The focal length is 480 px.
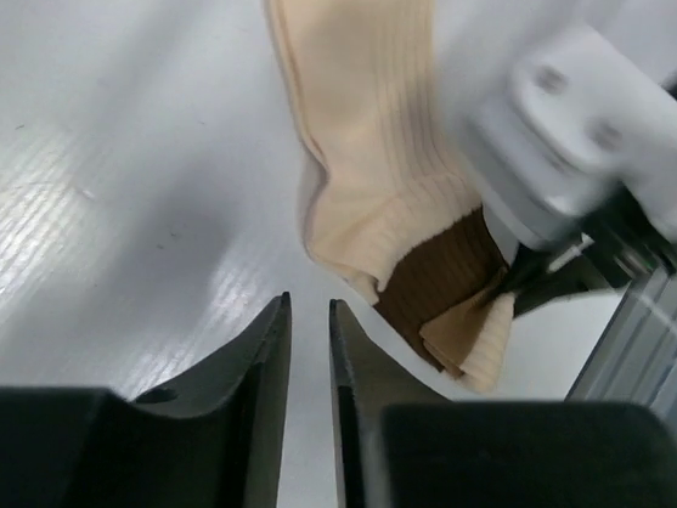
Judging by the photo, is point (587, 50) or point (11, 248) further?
point (11, 248)

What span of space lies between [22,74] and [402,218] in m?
0.180

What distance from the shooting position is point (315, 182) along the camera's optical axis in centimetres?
23.3

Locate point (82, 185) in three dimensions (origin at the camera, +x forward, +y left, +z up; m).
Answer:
(0.190, 0.104, 0.028)

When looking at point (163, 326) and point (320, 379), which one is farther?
point (320, 379)

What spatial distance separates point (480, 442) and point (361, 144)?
0.220m

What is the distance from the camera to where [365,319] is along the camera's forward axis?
25.4 cm

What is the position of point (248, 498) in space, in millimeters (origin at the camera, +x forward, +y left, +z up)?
(74, 14, -38)

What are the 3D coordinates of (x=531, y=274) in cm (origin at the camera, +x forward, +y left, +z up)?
(23.4, -9.5, -1.0)

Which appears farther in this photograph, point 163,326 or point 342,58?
point 342,58

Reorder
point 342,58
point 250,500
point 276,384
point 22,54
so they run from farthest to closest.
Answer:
point 342,58 → point 22,54 → point 276,384 → point 250,500

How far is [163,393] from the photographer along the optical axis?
75mm

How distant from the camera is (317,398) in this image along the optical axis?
247 mm

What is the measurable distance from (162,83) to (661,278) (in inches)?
14.31

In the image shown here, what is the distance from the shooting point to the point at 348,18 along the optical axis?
231 millimetres

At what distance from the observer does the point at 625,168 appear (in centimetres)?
10.8

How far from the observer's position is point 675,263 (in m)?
0.155

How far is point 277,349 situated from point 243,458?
0.037m

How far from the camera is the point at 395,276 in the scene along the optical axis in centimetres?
25.8

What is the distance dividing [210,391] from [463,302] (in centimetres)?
21.8

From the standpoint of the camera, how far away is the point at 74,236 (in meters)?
0.191

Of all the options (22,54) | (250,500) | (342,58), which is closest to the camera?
(250,500)

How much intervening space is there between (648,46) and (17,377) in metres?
0.414
